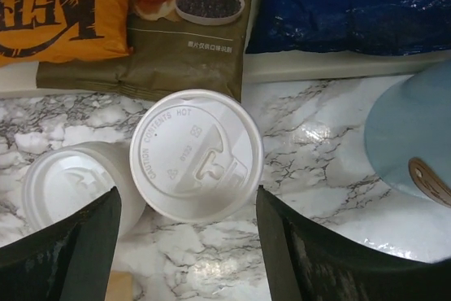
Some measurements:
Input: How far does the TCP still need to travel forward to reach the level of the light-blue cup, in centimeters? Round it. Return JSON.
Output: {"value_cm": 6}
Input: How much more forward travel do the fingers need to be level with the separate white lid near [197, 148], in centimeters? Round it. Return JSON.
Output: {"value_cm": 5}
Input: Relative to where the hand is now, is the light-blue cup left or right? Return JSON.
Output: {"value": "right"}
